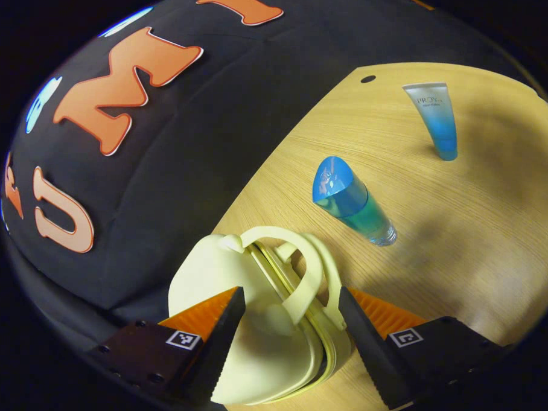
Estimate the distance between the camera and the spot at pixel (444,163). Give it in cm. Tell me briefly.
Looks like 19.5 centimeters.
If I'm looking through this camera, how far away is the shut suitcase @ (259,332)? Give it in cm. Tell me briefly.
13.5 centimeters.
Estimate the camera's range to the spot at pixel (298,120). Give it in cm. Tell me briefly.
Its depth is about 56.2 centimeters.
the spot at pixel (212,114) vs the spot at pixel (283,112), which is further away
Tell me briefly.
I'd go with the spot at pixel (283,112).
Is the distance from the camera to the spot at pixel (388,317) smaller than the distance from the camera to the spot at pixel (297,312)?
Yes
